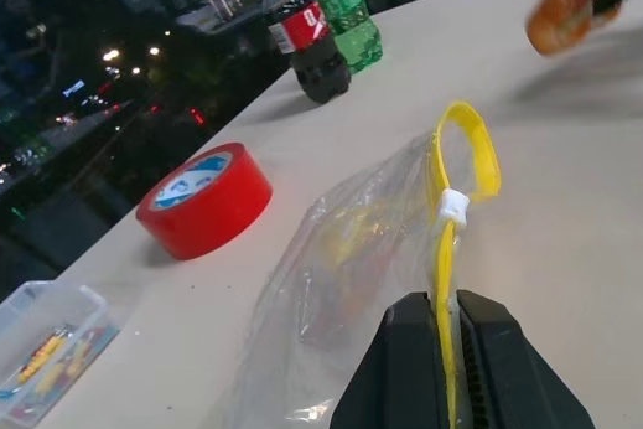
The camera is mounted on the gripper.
Q1. Would lifting the red tape roll straight up in the picture leave it on the right side of the image?
a. no b. yes
A1. a.

Q2. Which way must the camera pan, right or left, for the red tape roll to leave the frame without ever passing the middle?
a. left b. right
A2. b.

